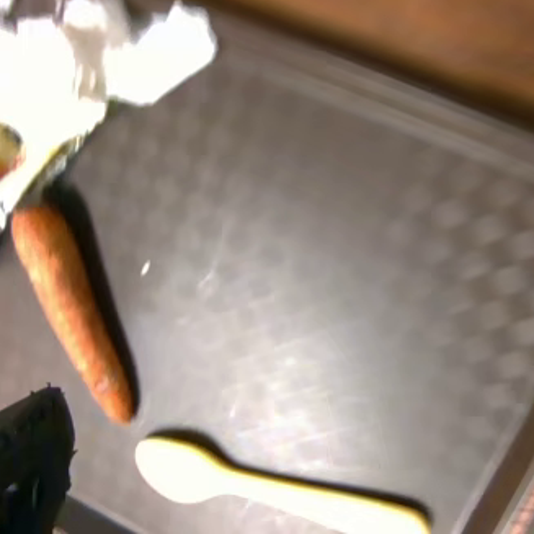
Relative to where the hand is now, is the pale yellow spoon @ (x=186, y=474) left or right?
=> left
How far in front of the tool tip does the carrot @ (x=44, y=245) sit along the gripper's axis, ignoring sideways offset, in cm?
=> 16.2
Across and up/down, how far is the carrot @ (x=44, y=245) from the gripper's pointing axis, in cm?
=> 13.7 left, then 4.0 down
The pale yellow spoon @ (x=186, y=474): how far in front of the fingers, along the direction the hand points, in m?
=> 0.133
